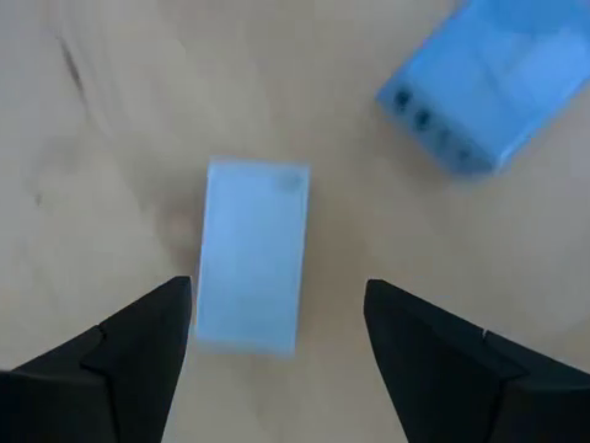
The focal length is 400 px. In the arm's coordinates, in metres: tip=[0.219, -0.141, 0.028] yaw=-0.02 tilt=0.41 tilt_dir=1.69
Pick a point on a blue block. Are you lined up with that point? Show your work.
Blue block: at (492, 75)
Where the gripper would land: (274, 287)
Offset right in the picture ~ 0.065 m
Offset up in the picture ~ 0.064 m
Picture right, in the arm's axes = (cos(yaw), sin(yaw)) = (cos(-0.02), sin(-0.02)) = (1.000, -0.020)
Picture up, in the arm's axes = (-sin(yaw), cos(yaw)) = (0.020, 1.000)
Move = offset right * picture right + offset up * picture up = 0.065 * (1.000, -0.020) + 0.064 * (0.020, 1.000) = (0.066, 0.063) m
Goal = tip + move = (0.219, -0.141) + (0.066, 0.063) = (0.285, -0.078) m
Distance to move = sqrt(0.066**2 + 0.063**2) = 0.091 m
Lined up (within 0.02 m)? 0.091 >= 0.02, so no
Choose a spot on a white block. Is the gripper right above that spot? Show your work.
White block: at (252, 256)
Where the gripper would land: (274, 287)
Offset right in the picture ~ -0.007 m
Offset up in the picture ~ 0.010 m
Picture right, in the arm's axes = (cos(yaw), sin(yaw)) = (cos(-0.02), sin(-0.02)) = (1.000, -0.020)
Picture up, in the arm's axes = (-sin(yaw), cos(yaw)) = (0.020, 1.000)
Move = offset right * picture right + offset up * picture up = -0.007 * (1.000, -0.020) + 0.010 * (0.020, 1.000) = (-0.007, 0.010) m
Goal = tip + move = (0.219, -0.141) + (-0.007, 0.010) = (0.212, -0.131) m
Distance to move = sqrt((-0.007)**2 + 0.010**2) = 0.012 m
Lined up (within 0.02 m)? 0.012 < 0.02, so yes
